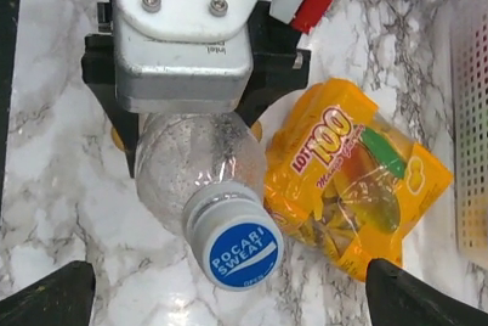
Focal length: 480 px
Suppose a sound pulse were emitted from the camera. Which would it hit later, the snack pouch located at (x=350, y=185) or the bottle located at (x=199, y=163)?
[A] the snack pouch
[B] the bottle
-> [A] the snack pouch
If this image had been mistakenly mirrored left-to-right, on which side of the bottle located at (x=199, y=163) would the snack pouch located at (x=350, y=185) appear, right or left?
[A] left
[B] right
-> [A] left
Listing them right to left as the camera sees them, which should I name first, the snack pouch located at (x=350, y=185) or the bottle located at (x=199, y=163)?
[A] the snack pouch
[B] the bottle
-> [A] the snack pouch
